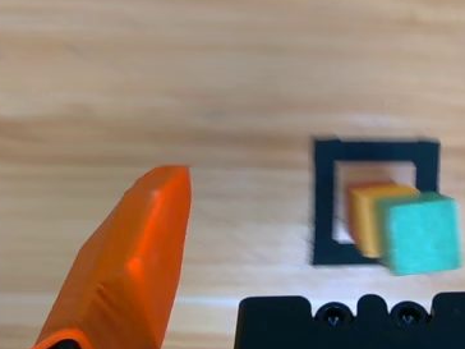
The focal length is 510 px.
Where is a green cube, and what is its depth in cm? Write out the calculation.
Location: (419, 224)
Edges: (381, 238), (457, 228)
Size in pixels = √((457 - 381)² + (238 - 228)²) = 77 px
Physical size ≈ 4.6 cm
Distance from the camera = focal length × physical size / size in pixels = 510 × 4.6 / 77 = 30.5 cm
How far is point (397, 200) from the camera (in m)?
0.31
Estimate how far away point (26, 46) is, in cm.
36.6
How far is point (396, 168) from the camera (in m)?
0.38
